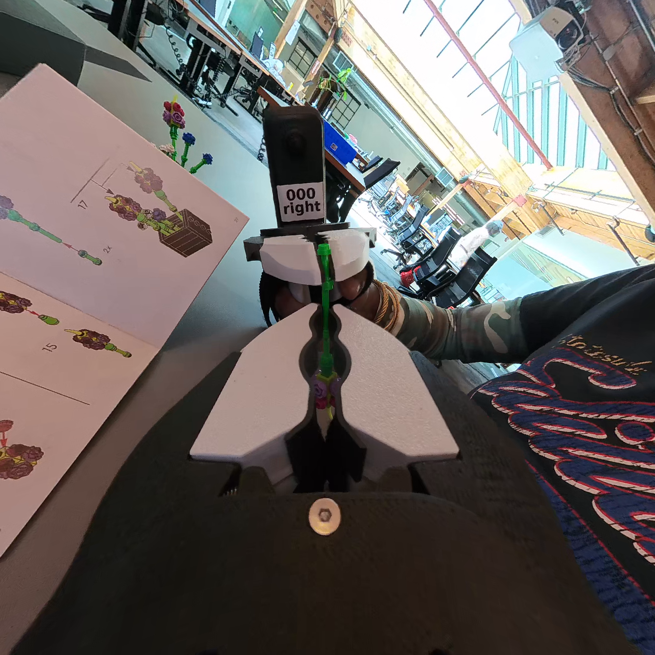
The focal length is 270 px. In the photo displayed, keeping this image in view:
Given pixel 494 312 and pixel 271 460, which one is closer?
pixel 271 460

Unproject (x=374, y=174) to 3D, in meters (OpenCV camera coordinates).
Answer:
(0.350, -1.141, 2.049)

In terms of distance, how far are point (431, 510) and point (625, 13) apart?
4946 mm

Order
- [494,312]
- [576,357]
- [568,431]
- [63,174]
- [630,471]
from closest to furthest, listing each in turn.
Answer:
1. [63,174]
2. [630,471]
3. [568,431]
4. [576,357]
5. [494,312]

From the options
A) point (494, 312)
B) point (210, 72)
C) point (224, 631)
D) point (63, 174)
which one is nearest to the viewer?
point (224, 631)

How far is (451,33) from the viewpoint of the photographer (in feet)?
14.671

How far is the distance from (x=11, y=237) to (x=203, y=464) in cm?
16.9

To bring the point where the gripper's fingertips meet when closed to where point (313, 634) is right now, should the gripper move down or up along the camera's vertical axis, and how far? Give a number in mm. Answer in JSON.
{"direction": "down", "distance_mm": 51}

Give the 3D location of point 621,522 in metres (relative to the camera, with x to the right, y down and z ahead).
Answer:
(0.184, 0.122, 0.172)

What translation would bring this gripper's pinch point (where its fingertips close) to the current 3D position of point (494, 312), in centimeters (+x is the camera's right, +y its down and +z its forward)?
(22.4, -1.0, 22.5)

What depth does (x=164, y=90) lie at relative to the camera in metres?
0.525

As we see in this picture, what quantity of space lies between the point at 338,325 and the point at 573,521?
0.221 m

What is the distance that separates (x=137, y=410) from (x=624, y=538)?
29.1cm

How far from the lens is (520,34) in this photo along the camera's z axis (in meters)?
2.697

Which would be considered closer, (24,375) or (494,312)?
(24,375)

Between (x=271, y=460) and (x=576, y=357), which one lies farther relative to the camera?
(x=576, y=357)

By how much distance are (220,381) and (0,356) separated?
4.35 inches

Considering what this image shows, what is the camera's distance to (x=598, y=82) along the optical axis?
9.714 feet

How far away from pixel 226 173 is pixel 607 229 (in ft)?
22.210

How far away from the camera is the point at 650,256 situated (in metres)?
4.211

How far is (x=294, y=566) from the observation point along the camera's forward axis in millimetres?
43

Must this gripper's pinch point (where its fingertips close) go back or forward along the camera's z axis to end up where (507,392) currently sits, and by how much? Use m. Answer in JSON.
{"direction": "forward", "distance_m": 0.138}

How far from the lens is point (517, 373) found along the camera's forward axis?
0.296 m

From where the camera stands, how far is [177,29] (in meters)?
3.016

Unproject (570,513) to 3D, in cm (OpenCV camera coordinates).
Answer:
(16.7, 12.8, 18.9)

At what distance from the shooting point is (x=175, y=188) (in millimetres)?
165

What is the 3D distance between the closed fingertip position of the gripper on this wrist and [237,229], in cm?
8.8
